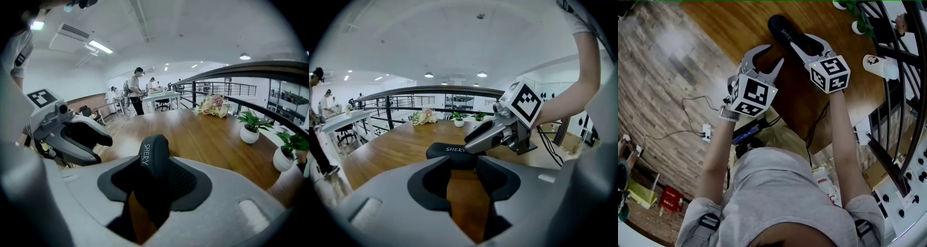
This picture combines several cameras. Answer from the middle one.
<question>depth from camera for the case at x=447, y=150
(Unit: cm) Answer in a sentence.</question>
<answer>The range from the camera to the case at x=447, y=150 is 16.9 cm.</answer>
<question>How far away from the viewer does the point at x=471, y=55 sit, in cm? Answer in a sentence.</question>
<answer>Relative to the camera, the point at x=471, y=55 sits at a depth of 279.7 cm.</answer>
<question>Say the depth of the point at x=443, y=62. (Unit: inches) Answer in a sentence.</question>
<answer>The point at x=443, y=62 has a depth from the camera of 132.7 in.</answer>
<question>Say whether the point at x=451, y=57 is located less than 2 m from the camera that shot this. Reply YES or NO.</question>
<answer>NO.</answer>
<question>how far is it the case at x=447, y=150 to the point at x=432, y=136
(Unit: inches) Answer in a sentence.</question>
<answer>distance from the case at x=447, y=150 to the point at x=432, y=136 is roughly 7.4 in</answer>
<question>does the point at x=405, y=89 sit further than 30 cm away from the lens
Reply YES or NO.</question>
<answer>YES.</answer>
